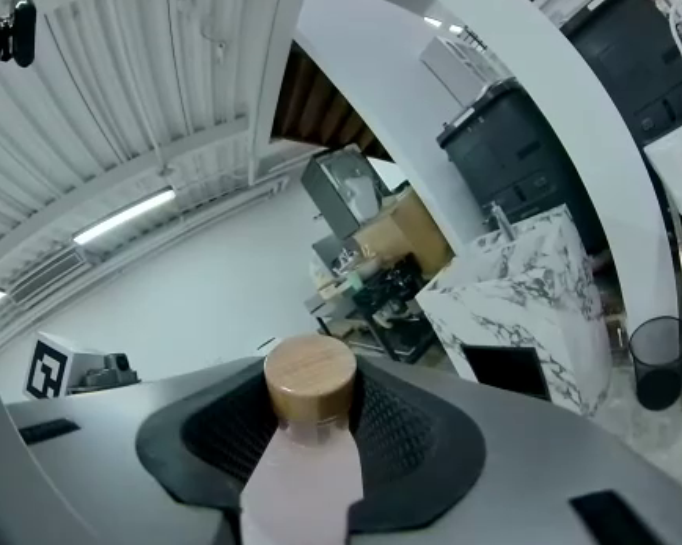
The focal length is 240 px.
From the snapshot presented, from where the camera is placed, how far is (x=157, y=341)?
2.764 meters

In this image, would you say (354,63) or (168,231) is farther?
(168,231)

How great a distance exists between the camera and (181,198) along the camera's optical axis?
284.3 centimetres

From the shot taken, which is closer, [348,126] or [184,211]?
[348,126]

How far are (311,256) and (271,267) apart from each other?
2.299ft

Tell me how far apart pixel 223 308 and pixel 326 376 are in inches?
140.36

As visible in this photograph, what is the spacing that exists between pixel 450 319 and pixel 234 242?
337.1 centimetres

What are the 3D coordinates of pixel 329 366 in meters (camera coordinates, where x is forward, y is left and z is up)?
(0.096, 0.004, -0.039)

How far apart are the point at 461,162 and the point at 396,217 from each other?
0.484 metres

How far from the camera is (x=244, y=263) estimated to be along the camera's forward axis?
343.5 centimetres

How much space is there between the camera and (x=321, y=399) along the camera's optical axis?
8.7 cm

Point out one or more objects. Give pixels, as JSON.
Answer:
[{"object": "pale pink bottle", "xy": [296, 471]}]

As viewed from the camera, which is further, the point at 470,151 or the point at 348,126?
the point at 348,126

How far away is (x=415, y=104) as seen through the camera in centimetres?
148.1

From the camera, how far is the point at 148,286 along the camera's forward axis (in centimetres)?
282.6

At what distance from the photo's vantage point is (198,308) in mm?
3065

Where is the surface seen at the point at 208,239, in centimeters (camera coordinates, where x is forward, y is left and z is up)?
(327.5, 201.9, 46.7)

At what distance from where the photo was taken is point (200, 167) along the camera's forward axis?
2.485 m
